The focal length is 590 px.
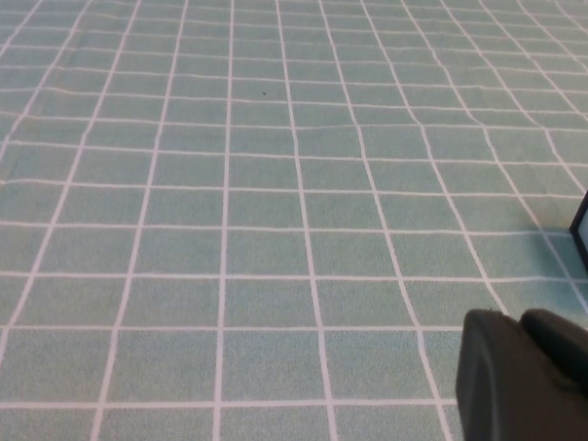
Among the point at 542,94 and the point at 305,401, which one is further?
the point at 542,94

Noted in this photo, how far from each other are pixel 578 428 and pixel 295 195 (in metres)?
0.303

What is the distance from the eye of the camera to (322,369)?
0.879ft

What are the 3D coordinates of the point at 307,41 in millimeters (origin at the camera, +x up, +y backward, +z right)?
(170, -563, 12)

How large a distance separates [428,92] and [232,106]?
0.167m

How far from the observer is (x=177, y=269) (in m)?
0.312

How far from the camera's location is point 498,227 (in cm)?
36.0

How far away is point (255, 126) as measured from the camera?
434mm

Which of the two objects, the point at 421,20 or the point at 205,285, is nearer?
the point at 205,285

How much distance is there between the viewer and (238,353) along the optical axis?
0.890ft

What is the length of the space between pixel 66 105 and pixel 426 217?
27.2cm

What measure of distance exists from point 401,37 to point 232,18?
6.66 inches

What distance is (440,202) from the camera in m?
0.376

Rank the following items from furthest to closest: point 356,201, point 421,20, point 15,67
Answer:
point 421,20 → point 15,67 → point 356,201

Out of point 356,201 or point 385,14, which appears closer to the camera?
point 356,201

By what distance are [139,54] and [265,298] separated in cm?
30.6

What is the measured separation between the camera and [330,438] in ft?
0.792

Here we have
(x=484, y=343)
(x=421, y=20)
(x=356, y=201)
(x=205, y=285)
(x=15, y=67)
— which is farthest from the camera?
(x=421, y=20)

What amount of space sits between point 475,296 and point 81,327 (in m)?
0.199

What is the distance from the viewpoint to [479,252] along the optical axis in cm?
33.9

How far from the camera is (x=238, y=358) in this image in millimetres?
269

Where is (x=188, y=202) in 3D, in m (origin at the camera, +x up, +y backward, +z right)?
(0.011, -0.358, -0.064)

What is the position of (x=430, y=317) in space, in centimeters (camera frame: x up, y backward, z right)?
(-4.9, -29.8, 6.9)
